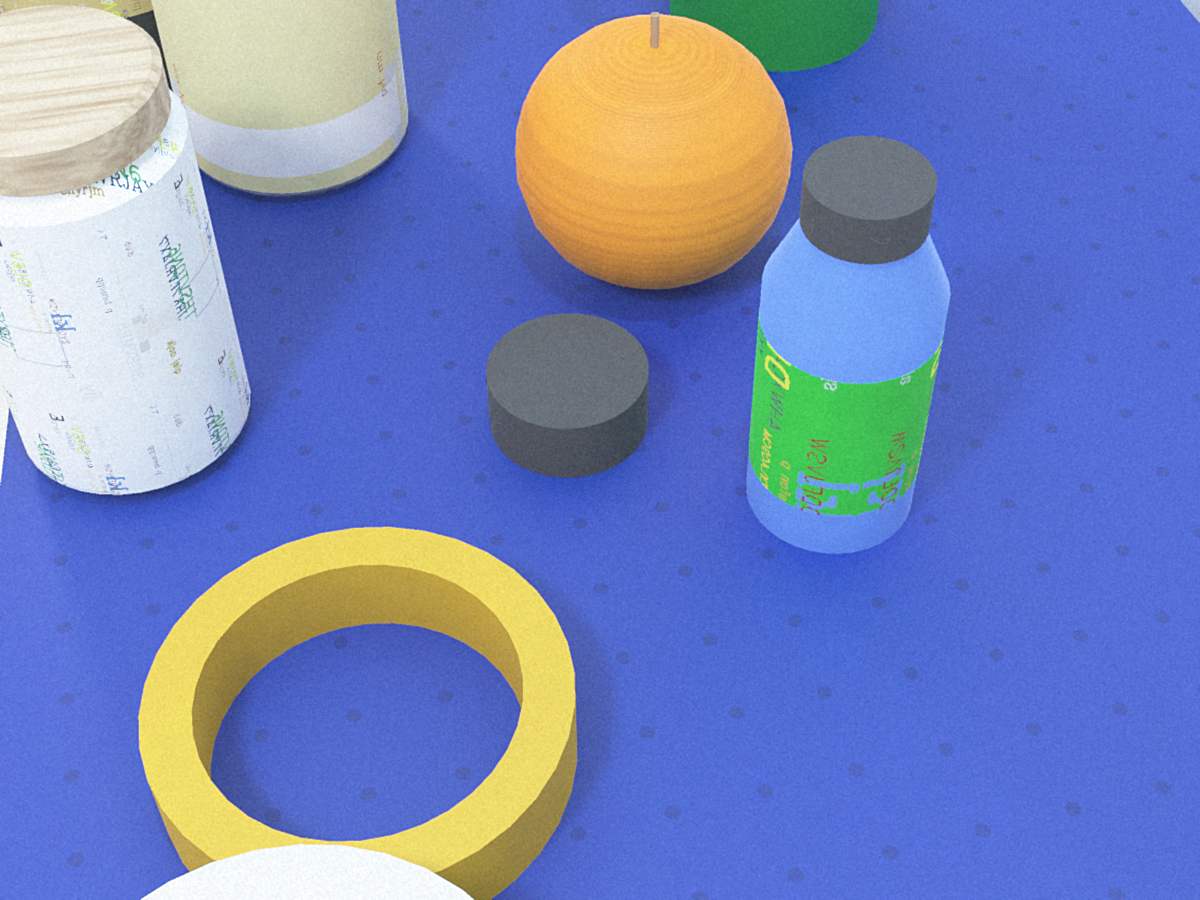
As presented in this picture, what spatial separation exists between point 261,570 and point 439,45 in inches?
10.14

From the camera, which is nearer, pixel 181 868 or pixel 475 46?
pixel 181 868

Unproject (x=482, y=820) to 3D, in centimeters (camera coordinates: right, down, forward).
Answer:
(-2.5, 8.0, 37.2)

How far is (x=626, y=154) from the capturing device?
46.7 centimetres

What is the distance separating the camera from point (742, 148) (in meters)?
0.473

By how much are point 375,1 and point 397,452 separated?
143 mm

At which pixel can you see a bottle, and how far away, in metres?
(847, 349), 0.396 metres

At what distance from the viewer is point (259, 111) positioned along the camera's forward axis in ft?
1.714

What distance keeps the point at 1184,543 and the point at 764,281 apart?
0.138 meters

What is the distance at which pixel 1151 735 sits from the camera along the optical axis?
412mm

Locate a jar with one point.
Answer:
[108,261]

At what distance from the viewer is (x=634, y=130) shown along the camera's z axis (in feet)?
1.529

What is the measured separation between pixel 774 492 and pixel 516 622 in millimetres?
80

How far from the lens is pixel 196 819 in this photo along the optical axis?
373 mm

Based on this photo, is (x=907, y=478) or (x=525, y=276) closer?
(x=907, y=478)

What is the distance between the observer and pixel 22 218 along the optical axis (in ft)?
1.282

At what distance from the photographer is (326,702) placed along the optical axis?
1.383 ft

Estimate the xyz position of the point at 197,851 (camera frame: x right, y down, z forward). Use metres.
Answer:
(-0.087, 0.087, 0.371)

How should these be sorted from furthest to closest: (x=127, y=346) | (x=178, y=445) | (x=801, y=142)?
(x=801, y=142)
(x=178, y=445)
(x=127, y=346)
